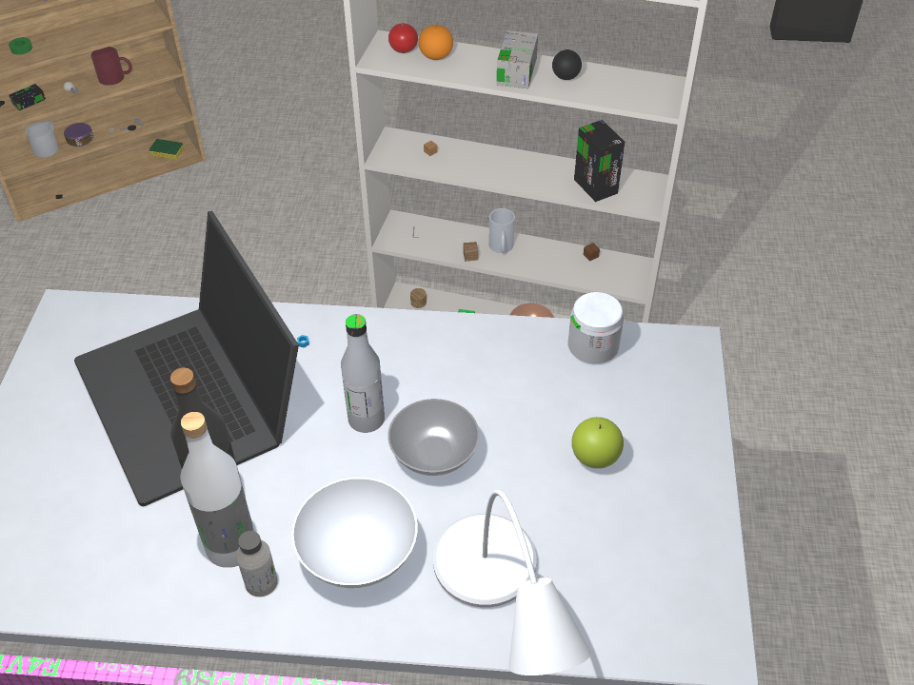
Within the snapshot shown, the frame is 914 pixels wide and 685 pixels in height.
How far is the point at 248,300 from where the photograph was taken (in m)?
1.687

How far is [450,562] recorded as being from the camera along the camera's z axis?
1551 millimetres

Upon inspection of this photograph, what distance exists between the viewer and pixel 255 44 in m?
4.096

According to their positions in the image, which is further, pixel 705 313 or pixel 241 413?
pixel 705 313

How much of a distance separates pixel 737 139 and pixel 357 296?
146.2 cm

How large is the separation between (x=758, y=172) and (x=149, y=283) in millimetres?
1995

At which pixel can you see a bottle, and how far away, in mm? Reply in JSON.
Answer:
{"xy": [362, 379], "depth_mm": 1631}

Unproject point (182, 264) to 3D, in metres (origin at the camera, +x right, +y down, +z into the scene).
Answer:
(-0.842, -0.238, 3.291)

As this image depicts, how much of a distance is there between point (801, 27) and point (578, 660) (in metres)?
3.435

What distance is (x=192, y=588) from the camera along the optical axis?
154.6 cm

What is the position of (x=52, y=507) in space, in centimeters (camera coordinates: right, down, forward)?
(-61.7, 25.2, 163.9)

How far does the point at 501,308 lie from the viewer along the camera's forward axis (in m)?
3.139

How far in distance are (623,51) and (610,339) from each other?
2.543m

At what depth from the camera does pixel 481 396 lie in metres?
1.780

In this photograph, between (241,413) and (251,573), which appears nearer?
(251,573)

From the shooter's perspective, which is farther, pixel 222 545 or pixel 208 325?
pixel 208 325

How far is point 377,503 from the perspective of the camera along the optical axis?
1.608 m

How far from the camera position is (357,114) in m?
2.577

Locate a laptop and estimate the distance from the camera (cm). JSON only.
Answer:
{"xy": [222, 362], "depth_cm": 181.7}
